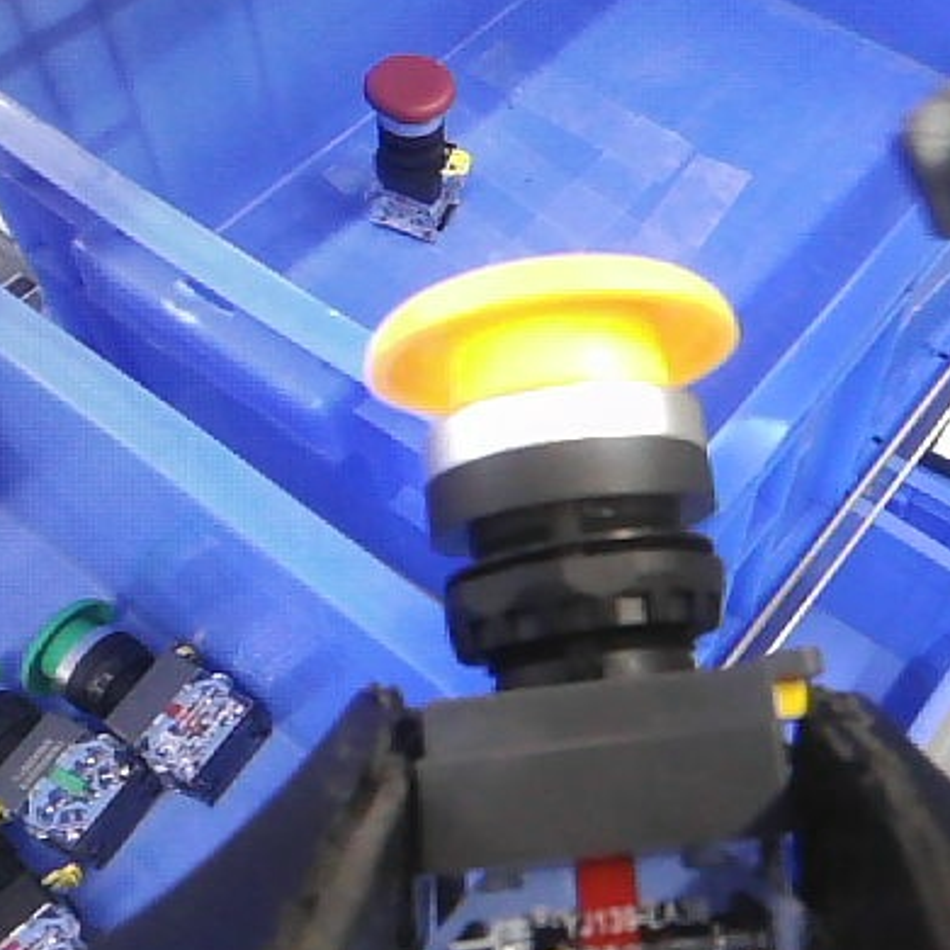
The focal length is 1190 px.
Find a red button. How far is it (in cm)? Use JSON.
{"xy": [411, 88], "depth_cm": 54.0}
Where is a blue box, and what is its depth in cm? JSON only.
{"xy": [168, 132], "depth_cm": 49.0}
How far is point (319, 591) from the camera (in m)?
0.279
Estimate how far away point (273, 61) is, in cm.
51.7
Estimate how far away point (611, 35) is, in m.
0.636
